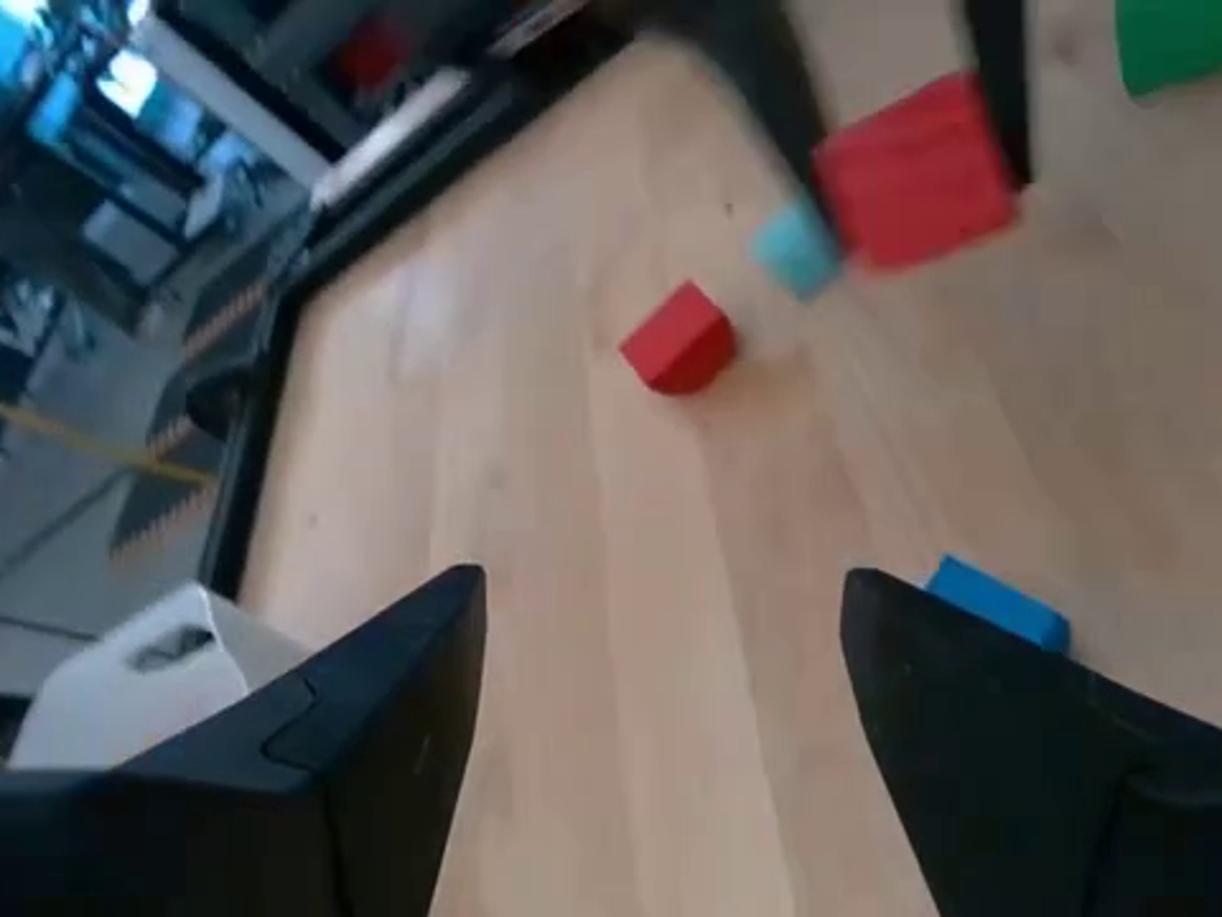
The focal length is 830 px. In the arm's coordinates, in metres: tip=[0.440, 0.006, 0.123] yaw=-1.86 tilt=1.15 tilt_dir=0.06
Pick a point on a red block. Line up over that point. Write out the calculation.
Red block: at (681, 345)
Going straight down, the gripper lands at: (992, 831)
Gap right in the image ≈ -0.050 m
Gap up in the image ≈ 0.169 m
Image right, in the arm's axes = (cos(yaw), sin(yaw)) = (cos(-1.86), sin(-1.86)) = (-0.285, -0.958)
Image up, in the arm's axes = (-sin(yaw), cos(yaw)) = (0.958, -0.285)
Move = gap right × image right + gap up × image up = -0.050 × (-0.285, -0.958) + 0.169 × (0.958, -0.285) = (0.176, 0.000) m
Goal = tip + move = (0.440, 0.006) + (0.176, 0.000) = (0.616, 0.006) m
Length of the move = √(0.176² + 0.000²) = 0.176 m
Lined up before the move (within 0.02 m)? 0.176 ≥ 0.02, so no
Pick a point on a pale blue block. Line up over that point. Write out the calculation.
Pale blue block: at (793, 245)
Going straight down, the gripper lands at: (992, 831)
Gap right in the image ≈ -0.004 m
Gap up in the image ≈ 0.193 m
Image right, in the arm's axes = (cos(yaw), sin(yaw)) = (cos(-1.86), sin(-1.86)) = (-0.285, -0.958)
Image up, in the arm's axes = (-sin(yaw), cos(yaw)) = (0.958, -0.285)
Move = gap right × image right + gap up × image up = -0.004 × (-0.285, -0.958) + 0.193 × (0.958, -0.285) = (0.186, -0.051) m
Goal = tip + move = (0.440, 0.006) + (0.186, -0.051) = (0.626, -0.045) m
Length of the move = √(0.186² + (-0.051)²) = 0.193 m
Lined up before the move (within 0.02 m)? 0.193 ≥ 0.02, so no
